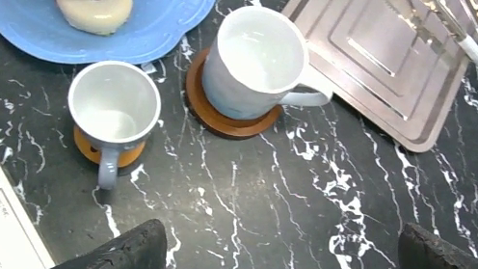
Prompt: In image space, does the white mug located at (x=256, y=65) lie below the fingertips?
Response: No.

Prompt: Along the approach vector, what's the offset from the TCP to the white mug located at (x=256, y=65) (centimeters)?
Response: Something like 25.2 cm.

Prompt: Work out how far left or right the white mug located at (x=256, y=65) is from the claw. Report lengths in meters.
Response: 0.027 m to the left, roughly.

